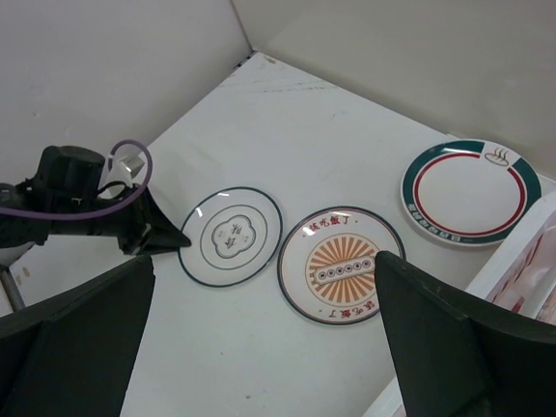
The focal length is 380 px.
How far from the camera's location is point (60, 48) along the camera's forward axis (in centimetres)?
65.6

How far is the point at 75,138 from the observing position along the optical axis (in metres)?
0.755

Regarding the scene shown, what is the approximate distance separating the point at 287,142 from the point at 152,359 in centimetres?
42.1

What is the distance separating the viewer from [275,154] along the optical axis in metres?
0.688

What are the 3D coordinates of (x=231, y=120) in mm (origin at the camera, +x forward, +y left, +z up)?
(776, 95, 179)

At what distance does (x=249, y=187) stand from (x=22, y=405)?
1.954ft

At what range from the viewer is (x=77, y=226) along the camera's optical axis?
500 mm

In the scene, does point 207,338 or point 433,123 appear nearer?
point 207,338

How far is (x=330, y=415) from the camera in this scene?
0.448 meters

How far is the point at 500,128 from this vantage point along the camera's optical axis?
536 millimetres

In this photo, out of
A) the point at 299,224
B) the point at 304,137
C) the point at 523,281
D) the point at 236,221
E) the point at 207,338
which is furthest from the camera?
the point at 304,137

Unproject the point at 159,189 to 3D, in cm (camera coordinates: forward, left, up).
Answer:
(73.1, 22.7, 3.6)

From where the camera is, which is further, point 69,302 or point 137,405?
point 137,405

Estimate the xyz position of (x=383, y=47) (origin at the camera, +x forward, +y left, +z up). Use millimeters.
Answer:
(588, -163, 248)

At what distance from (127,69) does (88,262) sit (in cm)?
38.2

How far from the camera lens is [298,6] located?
66.2cm

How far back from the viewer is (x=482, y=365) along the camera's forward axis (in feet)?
0.232

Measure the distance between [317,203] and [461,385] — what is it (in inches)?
21.01

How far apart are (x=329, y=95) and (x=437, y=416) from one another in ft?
2.280

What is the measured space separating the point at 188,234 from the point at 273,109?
298 mm

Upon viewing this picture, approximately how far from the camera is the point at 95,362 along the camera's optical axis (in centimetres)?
10.1

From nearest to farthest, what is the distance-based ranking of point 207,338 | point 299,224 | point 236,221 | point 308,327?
point 308,327 < point 207,338 < point 299,224 < point 236,221
